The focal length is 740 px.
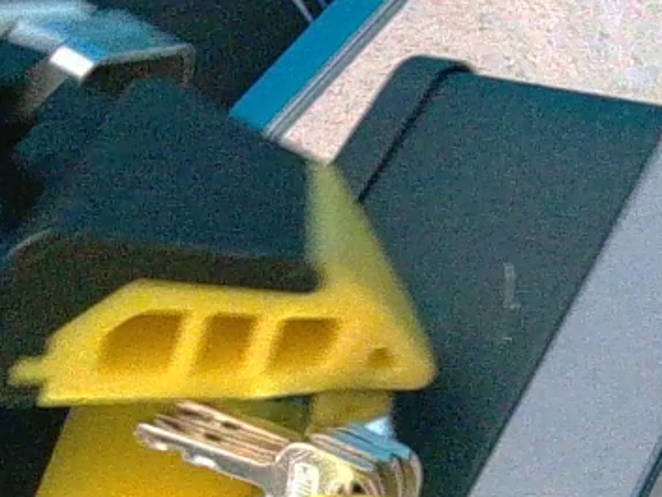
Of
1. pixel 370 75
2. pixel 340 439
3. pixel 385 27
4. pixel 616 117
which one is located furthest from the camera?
pixel 385 27

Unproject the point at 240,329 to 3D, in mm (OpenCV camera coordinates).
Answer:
(-12, 11, 102)

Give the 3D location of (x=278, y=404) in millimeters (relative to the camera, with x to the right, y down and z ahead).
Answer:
(-8, 25, 118)

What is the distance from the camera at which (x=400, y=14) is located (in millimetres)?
568

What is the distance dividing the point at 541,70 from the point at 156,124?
0.382 metres

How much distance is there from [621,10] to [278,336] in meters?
0.413

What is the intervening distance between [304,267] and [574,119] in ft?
0.330

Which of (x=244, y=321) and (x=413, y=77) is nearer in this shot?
(x=244, y=321)

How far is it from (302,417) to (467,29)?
0.444m

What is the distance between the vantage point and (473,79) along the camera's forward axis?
0.630 feet

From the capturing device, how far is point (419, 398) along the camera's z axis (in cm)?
15.4

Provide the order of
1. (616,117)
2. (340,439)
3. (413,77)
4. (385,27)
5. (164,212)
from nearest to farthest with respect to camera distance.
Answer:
1. (164,212)
2. (340,439)
3. (616,117)
4. (413,77)
5. (385,27)

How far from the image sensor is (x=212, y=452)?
0.120 metres

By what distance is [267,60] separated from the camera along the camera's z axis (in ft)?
2.098

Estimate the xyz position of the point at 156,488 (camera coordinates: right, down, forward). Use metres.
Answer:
(-0.029, 0.039, 0.120)

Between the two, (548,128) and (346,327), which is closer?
(346,327)

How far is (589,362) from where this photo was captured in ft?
0.541

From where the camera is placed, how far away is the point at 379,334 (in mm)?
109

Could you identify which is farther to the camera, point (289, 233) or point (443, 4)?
point (443, 4)

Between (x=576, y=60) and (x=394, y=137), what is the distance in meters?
0.285

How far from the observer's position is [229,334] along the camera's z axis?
0.335 ft

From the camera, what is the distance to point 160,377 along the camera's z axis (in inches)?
3.82

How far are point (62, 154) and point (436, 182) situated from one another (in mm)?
101
